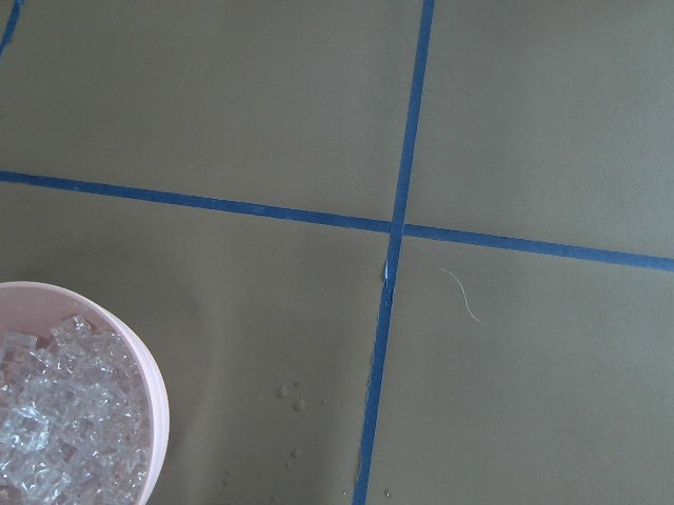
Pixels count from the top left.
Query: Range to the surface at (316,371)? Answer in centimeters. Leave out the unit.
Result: 39.6
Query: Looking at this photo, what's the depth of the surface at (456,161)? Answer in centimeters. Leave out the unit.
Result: 42.3
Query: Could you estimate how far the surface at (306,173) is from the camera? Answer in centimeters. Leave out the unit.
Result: 43.0
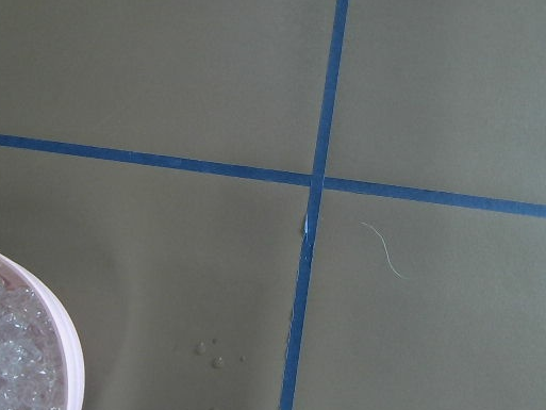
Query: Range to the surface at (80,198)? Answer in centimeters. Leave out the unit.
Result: 41.6
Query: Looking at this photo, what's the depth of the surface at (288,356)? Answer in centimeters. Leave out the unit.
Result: 38.6
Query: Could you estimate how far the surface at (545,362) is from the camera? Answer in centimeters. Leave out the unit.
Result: 38.0
